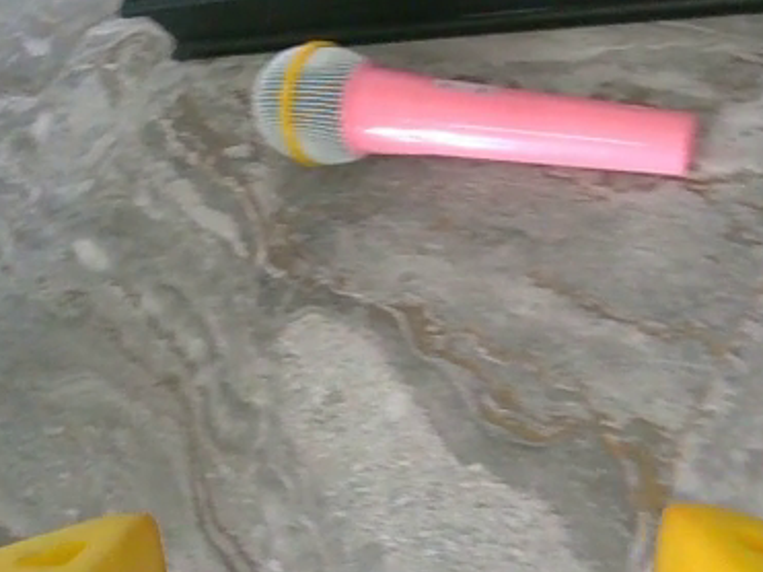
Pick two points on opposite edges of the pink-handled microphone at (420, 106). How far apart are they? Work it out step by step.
True size ≈ 17.1 cm
Edges: (251, 101), (689, 114)
Apparent size = √((689 − 251)² + (114 − 101)²) = 438 px
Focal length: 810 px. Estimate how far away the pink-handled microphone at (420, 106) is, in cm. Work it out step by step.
Distance from the camera = focal length × true size / apparent size = 810 × 17.1 / 438 = 31.6 cm
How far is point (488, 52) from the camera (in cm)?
34.5
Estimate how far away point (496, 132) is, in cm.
29.6
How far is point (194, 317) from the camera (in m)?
0.365
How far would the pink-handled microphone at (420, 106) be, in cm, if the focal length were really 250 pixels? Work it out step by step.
Distance from the camera = focal length × true size / apparent size = 250 × 17.1 / 438 = 9.8 cm
